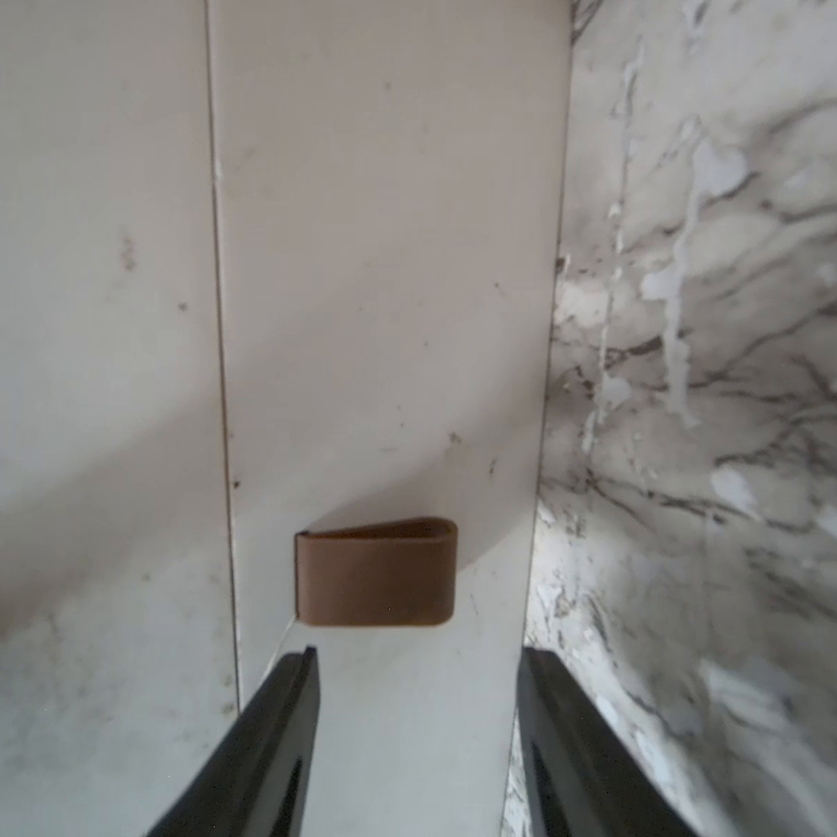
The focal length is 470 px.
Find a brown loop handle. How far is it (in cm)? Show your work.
Location: (377, 573)
Edge pixels: (294, 573), (455, 571)
Span in the image = √((455 - 294)² + (573 - 571)²) = 161 px
Actual span ≈ 3.6 cm
Distance from the camera = focal length × actual span / span in the image = 470 × 3.6 / 161 = 10.5 cm
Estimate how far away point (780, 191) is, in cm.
6.8
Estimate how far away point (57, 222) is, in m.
0.07
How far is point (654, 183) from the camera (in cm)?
8.8
